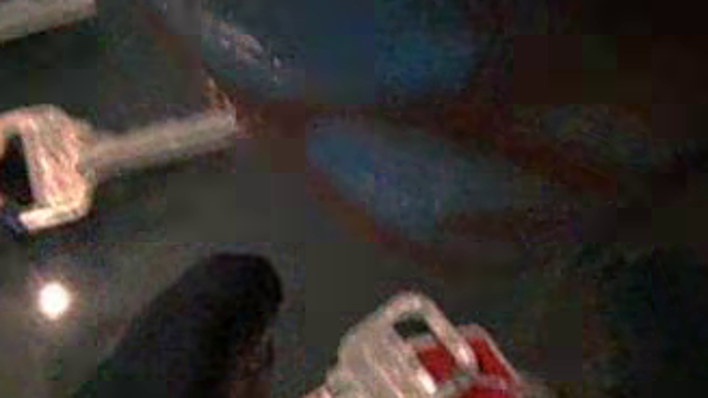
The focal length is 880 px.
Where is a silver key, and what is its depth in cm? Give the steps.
Pixel: (68, 158)
Edges: (27, 170), (235, 118)
Apparent span = sqrt((235 - 27)**2 + (170 - 118)**2) = 214 px
True span ~ 3.7 cm
Depth = focal length * true span / apparent span = 880 * 3.7 / 214 = 15.2 cm
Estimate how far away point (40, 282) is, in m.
0.147
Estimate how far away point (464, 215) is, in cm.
15.9
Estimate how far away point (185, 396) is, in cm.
7.3
